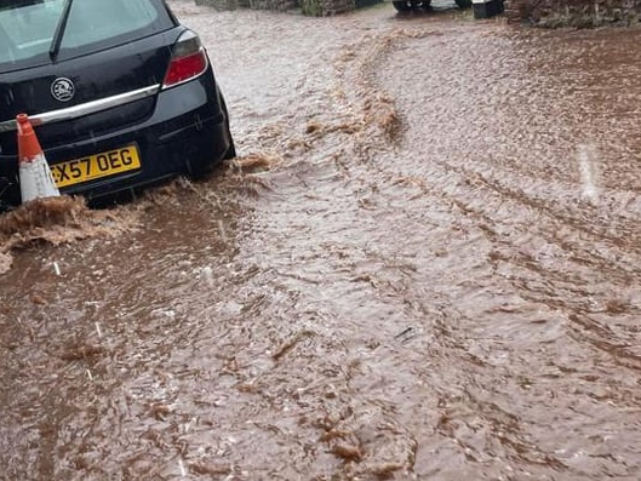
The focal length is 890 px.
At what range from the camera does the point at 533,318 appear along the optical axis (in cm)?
355

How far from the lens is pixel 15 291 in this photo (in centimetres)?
507

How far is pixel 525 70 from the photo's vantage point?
807 centimetres

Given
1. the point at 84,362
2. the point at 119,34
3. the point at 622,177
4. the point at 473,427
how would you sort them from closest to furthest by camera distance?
the point at 473,427
the point at 84,362
the point at 622,177
the point at 119,34

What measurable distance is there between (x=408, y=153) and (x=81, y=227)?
231cm

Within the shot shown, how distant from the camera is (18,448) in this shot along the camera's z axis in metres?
3.41

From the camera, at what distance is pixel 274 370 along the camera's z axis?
3.59 meters

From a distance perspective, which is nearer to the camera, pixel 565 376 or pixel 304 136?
pixel 565 376

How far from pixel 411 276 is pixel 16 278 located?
8.10ft

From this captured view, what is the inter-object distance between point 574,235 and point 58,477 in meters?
2.56

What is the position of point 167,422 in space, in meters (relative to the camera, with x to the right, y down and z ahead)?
(-0.58, 0.69, 3.37)

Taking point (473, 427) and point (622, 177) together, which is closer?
point (473, 427)

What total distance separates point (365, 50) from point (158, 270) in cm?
714

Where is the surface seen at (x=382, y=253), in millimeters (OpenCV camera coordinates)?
(316, 68, 4560)

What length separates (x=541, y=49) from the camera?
885 centimetres

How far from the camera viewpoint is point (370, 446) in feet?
9.71

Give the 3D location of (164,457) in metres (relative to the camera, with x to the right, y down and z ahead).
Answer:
(-0.56, 0.77, 3.17)

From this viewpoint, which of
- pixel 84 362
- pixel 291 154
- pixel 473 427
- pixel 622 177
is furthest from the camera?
pixel 291 154

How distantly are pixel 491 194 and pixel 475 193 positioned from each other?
0.11 m

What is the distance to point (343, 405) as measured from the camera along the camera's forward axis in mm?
3225

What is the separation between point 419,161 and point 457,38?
17.1 ft

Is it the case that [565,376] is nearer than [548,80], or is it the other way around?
[565,376]

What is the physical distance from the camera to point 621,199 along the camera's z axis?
4.60 meters
